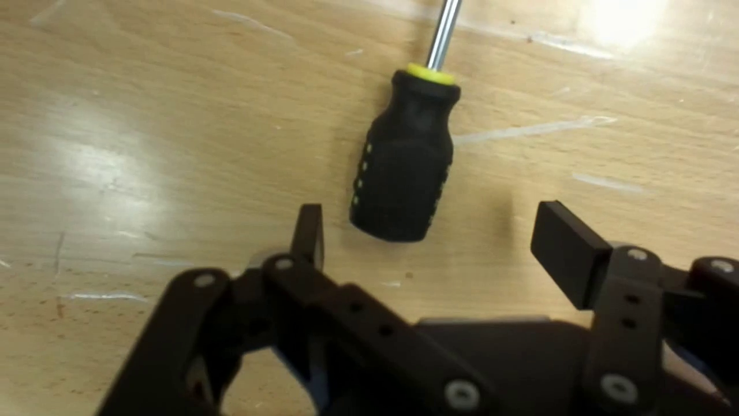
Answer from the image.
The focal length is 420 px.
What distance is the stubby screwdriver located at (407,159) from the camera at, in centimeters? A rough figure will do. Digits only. 14
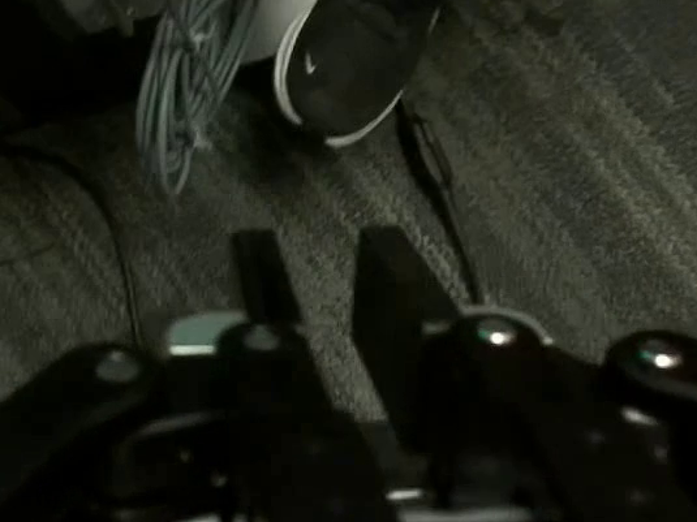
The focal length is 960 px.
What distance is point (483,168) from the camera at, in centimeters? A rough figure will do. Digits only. 117
